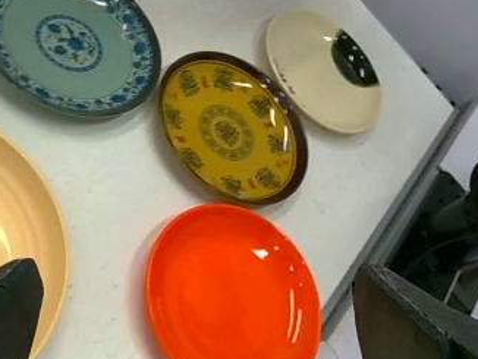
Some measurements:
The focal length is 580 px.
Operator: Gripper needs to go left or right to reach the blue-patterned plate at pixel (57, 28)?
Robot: left
